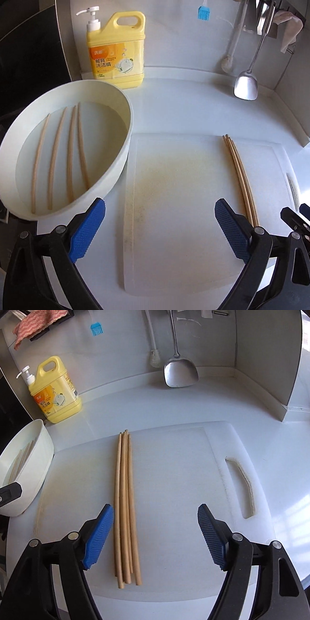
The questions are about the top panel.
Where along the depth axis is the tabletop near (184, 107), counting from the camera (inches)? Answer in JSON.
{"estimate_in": 13.3}

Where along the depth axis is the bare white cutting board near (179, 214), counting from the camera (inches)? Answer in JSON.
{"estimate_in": 7.7}

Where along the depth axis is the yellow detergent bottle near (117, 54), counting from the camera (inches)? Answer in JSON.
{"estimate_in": 10.8}

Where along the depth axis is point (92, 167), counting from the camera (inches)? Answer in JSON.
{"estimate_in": 8.5}

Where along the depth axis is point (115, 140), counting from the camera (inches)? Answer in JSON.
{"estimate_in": 9.8}

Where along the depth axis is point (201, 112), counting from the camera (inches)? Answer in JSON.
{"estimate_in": 13.0}

